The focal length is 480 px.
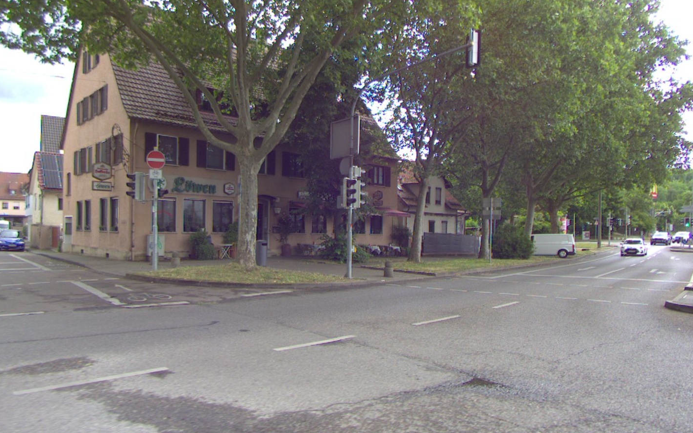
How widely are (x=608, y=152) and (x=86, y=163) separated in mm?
29561

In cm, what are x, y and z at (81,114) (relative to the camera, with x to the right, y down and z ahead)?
(-1513, -563, 2637)

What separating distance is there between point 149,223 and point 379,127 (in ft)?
39.3

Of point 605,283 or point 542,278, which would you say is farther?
point 542,278

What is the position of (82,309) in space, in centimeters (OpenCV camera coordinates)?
(-503, 170, 871)

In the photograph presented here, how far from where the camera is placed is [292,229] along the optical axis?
2844cm

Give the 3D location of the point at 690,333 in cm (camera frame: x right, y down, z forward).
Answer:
(538, 178, 811)

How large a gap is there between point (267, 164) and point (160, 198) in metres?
6.64

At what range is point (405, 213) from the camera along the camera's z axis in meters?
37.1

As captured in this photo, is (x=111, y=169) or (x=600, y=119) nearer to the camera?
(x=111, y=169)

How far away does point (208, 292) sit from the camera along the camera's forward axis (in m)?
11.7

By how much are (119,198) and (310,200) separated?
367 inches

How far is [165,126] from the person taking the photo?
2290 centimetres

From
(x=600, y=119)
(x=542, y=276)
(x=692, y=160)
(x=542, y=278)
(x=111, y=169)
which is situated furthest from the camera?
(x=692, y=160)

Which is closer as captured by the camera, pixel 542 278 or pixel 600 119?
pixel 542 278

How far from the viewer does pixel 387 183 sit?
1363 inches

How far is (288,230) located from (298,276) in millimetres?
13977

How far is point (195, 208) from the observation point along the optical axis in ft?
95.6

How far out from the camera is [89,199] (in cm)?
2543

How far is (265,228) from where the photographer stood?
27086 mm

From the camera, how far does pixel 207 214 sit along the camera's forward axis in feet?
80.2

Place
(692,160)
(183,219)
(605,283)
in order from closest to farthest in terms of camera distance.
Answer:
(605,283) < (183,219) < (692,160)

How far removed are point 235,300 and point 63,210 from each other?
2467cm
